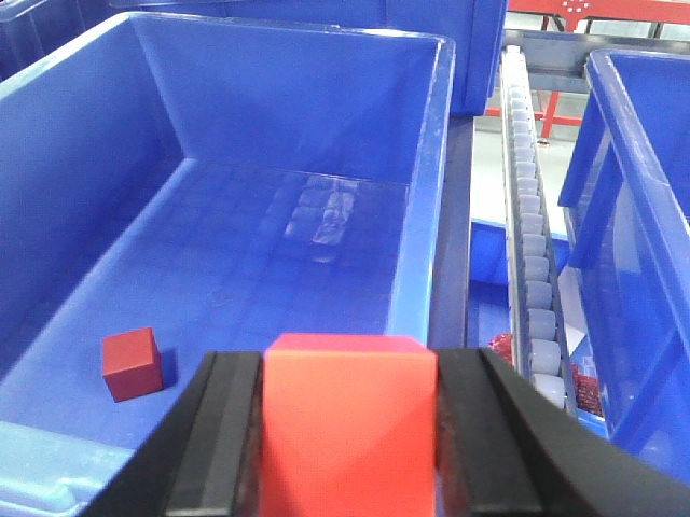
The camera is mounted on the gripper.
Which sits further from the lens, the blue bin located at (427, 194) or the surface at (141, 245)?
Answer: The surface at (141, 245), I'd say.
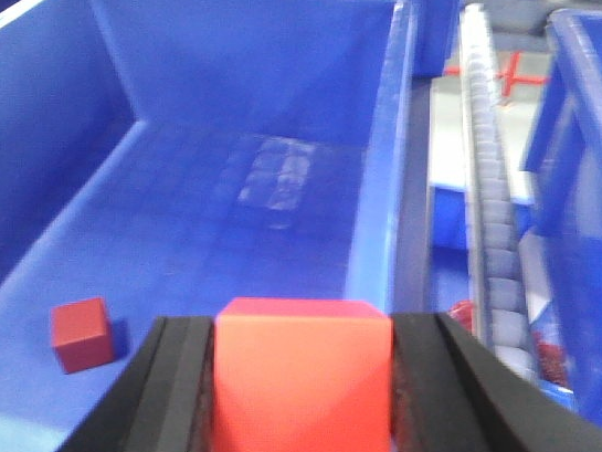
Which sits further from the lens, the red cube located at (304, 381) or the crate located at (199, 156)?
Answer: The crate, I'd say.
